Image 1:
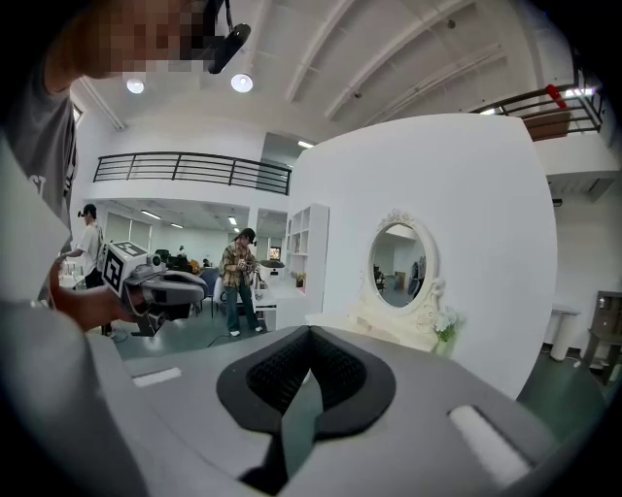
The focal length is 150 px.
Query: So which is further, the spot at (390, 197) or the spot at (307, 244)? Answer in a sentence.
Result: Out of the spot at (390, 197) and the spot at (307, 244), the one further from the camera is the spot at (307, 244).
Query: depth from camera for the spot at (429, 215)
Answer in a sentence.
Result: The estimated depth of the spot at (429, 215) from the camera is 73.6cm.
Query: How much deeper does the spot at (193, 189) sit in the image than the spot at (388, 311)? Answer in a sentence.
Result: Relative to the spot at (388, 311), the spot at (193, 189) is further back by 192.0cm.
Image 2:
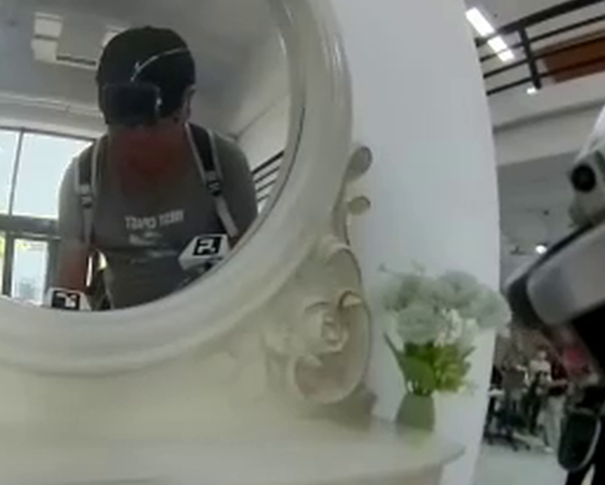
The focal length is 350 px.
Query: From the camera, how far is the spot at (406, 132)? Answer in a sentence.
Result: The distance from the camera to the spot at (406, 132) is 63.7cm.
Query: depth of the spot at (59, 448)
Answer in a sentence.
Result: Seen from the camera, the spot at (59, 448) lies at a depth of 17.5cm.
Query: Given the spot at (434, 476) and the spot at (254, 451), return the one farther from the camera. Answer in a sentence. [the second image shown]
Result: Measured from the camera, the farther of the spot at (434, 476) and the spot at (254, 451) is the spot at (434, 476).
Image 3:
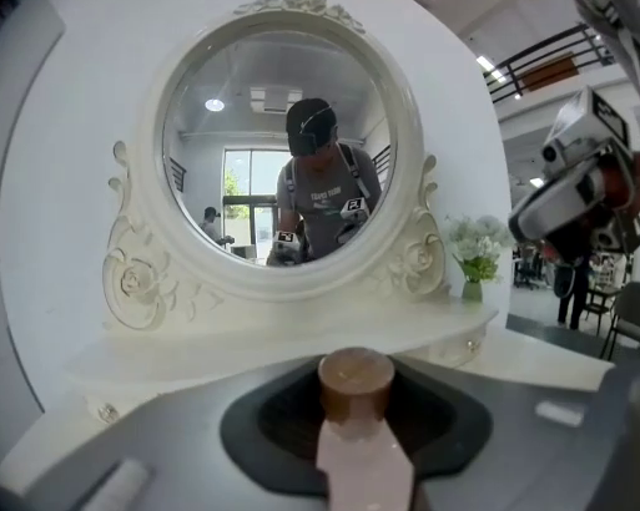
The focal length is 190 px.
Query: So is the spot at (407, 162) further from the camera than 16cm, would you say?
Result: Yes
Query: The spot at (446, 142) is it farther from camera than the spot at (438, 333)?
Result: Yes
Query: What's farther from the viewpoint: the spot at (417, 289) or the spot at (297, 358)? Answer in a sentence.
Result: Of the spot at (417, 289) and the spot at (297, 358), the more remote from the camera is the spot at (417, 289).
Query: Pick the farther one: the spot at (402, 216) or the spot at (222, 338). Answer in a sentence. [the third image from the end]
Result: Of the spot at (402, 216) and the spot at (222, 338), the camera is farther from the spot at (222, 338).
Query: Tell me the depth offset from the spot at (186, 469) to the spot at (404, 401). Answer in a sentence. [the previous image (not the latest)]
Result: Behind the spot at (186, 469), at a greater camera distance, sits the spot at (404, 401), by 24.6cm.
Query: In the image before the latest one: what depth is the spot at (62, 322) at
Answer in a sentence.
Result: The depth of the spot at (62, 322) is 23.0cm.
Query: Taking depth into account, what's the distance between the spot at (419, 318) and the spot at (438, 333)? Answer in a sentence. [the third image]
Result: The 3D distance between the spot at (419, 318) and the spot at (438, 333) comes to 6.0cm.
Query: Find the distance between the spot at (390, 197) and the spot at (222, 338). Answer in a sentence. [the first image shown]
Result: The straight-line distance between the spot at (390, 197) and the spot at (222, 338) is 258.4cm.
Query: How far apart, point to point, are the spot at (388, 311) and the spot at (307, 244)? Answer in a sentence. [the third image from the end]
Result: A straight line from the spot at (388, 311) to the spot at (307, 244) would be 117.6cm long.
